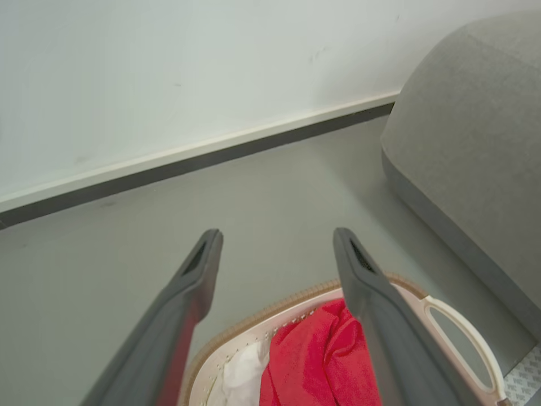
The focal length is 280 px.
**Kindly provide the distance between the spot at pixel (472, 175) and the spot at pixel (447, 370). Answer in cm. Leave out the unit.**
42.0

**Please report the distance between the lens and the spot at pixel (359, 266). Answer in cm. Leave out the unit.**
8.4

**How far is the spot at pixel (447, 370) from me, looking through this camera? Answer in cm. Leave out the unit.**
5.4

